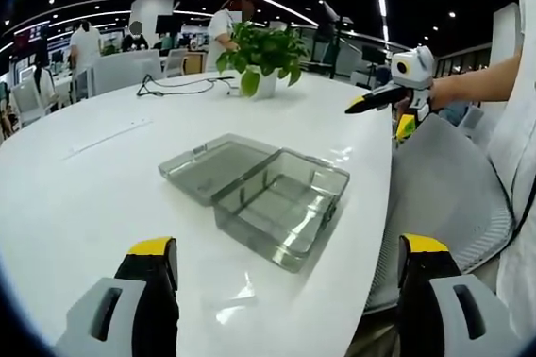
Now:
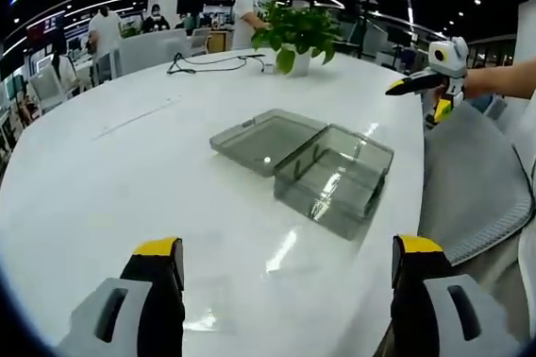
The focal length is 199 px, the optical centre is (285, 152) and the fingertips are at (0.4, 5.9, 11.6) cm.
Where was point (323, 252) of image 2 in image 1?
[264, 285]
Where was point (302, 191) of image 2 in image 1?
[241, 223]
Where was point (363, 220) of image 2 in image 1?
[310, 251]
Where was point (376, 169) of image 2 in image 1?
[330, 195]
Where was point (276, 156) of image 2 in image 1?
[220, 184]
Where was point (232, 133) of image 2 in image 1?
[182, 160]
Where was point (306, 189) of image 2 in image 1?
[244, 221]
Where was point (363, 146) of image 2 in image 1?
[317, 171]
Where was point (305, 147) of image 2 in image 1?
[251, 174]
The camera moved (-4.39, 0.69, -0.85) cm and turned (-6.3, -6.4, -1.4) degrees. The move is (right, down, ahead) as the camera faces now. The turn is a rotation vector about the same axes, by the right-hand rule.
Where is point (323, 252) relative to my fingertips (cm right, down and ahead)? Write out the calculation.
Same point in image 1: (264, 285)
Lens distortion: too large to triangulate
Estimated depth ≈ 18.7 cm
Right of the camera ≈ 3.9 cm
Down from the camera ≈ 10.5 cm
Offset = (right, down, depth) - fingertips = (3.9, 10.5, 18.7) - (0.4, 5.9, 11.6) = (3.5, 4.6, 7.1) cm
Is that point where the fingertips would close? no
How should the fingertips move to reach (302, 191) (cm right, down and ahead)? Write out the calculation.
Same point in image 1: (241, 223)
Lens distortion: too large to triangulate
Estimated depth ≈ 20.1 cm
Right of the camera = (x - centre x) * depth / focal length = (302 - 285) * 20.1 / 199 = 1.7 cm
Down from the camera = (y - centre y) * depth / focal length = (191 - 152) * 20.1 / 199 = 3.9 cm
Offset = (right, down, depth) - fingertips = (1.7, 3.9, 20.1) - (0.4, 5.9, 11.6) = (1.3, -2.0, 8.5) cm
Is that point where the fingertips would close? no
